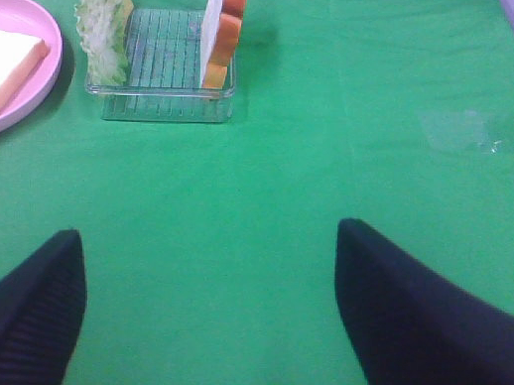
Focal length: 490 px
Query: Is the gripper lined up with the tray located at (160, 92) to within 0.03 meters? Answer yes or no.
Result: No
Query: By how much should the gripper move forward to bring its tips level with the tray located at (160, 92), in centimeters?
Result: 31.1
